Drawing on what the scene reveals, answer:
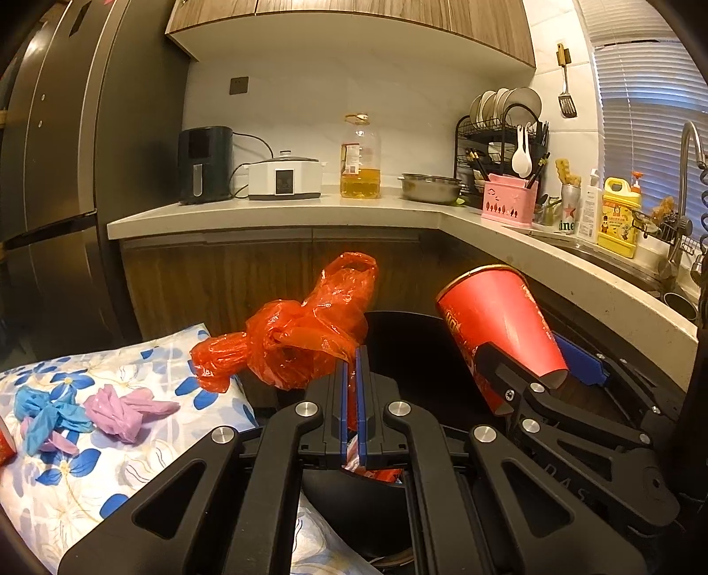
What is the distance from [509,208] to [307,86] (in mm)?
1000

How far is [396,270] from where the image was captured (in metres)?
0.769

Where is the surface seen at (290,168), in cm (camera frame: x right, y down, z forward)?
(-20.4, -40.2, 83.2)

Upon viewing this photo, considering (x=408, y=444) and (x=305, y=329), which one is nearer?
(x=408, y=444)

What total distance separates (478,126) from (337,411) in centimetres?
127.3

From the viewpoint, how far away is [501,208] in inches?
25.82

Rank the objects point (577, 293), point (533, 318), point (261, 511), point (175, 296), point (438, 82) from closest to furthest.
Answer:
point (261, 511), point (533, 318), point (577, 293), point (175, 296), point (438, 82)

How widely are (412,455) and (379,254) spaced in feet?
2.289

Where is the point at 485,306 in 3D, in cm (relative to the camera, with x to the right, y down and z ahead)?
(7.9, 1.0, 14.9)

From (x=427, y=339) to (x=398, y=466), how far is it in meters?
0.266

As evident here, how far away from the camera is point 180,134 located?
779 millimetres

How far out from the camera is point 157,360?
1.086ft

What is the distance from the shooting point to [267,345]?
0.149m

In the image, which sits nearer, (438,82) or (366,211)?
(366,211)

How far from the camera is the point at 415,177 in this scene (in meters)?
1.008

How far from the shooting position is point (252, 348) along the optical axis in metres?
0.159

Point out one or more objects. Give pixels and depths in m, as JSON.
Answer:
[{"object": "red bag", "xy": [305, 336], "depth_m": 0.144}]

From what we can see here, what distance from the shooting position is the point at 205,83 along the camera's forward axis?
0.872 m
